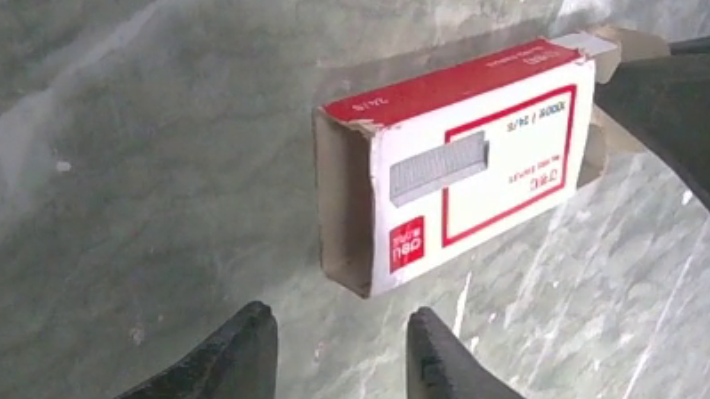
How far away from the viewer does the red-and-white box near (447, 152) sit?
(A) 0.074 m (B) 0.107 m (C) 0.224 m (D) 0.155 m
D
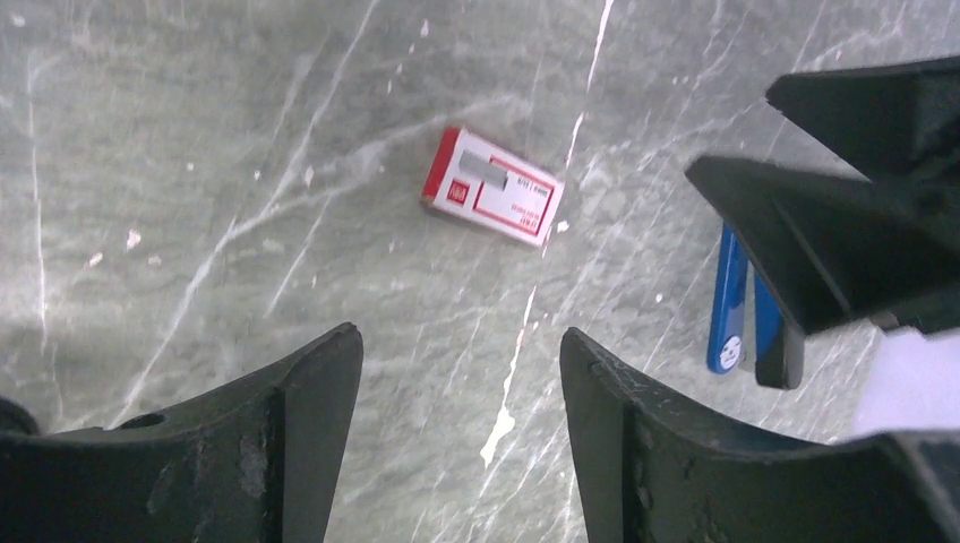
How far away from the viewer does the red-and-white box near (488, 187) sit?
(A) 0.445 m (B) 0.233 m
B
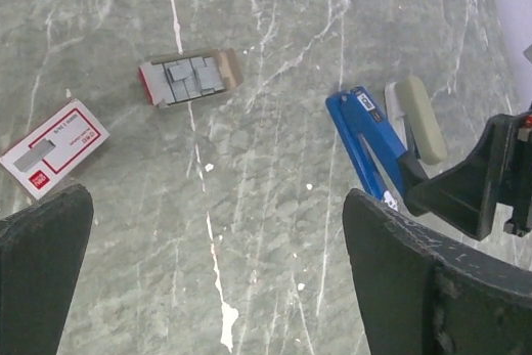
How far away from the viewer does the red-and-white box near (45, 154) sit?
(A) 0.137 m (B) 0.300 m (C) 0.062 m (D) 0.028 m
B
